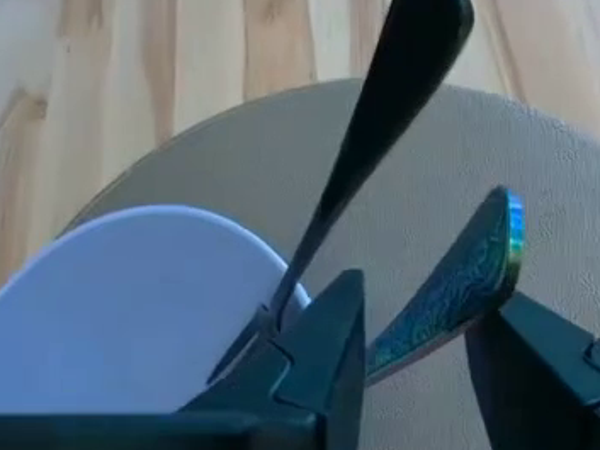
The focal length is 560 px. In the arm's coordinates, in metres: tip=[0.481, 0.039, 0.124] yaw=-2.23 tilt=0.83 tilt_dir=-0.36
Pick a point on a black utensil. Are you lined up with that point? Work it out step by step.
Black utensil: pixel (373, 126)
Where the gripper would land, going straight down: (426, 297)
Gap right in the image ≈ -0.008 m
Gap up in the image ≈ 0.035 m
Image right, in the arm's axes = (cos(yaw), sin(yaw)) = (cos(-2.23), sin(-2.23)) = (-0.612, -0.790)
Image up, in the arm's axes = (-sin(yaw), cos(yaw)) = (0.790, -0.612)
Move = gap right × image right + gap up × image up = -0.008 × (-0.612, -0.790) + 0.035 × (0.790, -0.612) = (0.033, -0.015) m
New position = tip + move = (0.481, 0.039) + (0.033, -0.015) = (0.514, 0.024) m
Distance to move = √(0.033² + (-0.015)²) = 0.036 m
Lined up (within 0.02 m)? 0.036 ≥ 0.02, so no
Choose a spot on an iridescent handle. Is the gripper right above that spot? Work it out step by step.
Iridescent handle: pixel (456, 289)
Where the gripper would land, going straight down: (426, 297)
Gap right in the image ≈ 0.009 m
Gap up in the image ≈ -0.004 m
Image right, in the arm's axes = (cos(yaw), sin(yaw)) = (cos(-2.23), sin(-2.23)) = (-0.612, -0.790)
Image up, in the arm's axes = (-sin(yaw), cos(yaw)) = (0.790, -0.612)
Move = gap right × image right + gap up × image up = 0.009 × (-0.612, -0.790) + (-0.004) × (0.790, -0.612) = (-0.009, -0.005) m
New position = tip + move = (0.481, 0.039) + (-0.009, -0.005) = (0.472, 0.034) m
Distance to move = √((-0.009)² + (-0.005)²) = 0.010 m
Lined up (within 0.02 m)? 0.010 < 0.02, so yes
